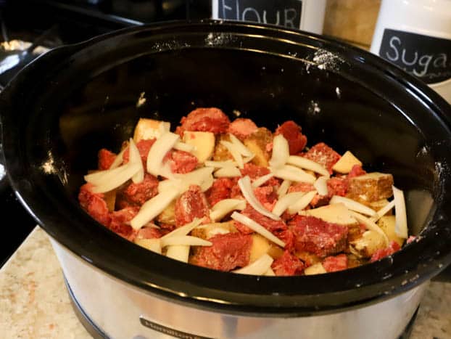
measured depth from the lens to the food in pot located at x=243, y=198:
63.4 centimetres
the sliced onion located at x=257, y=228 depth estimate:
60.0 centimetres
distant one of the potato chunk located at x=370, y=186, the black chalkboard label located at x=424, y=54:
The black chalkboard label
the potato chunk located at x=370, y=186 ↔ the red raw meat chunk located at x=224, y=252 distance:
14.3 centimetres
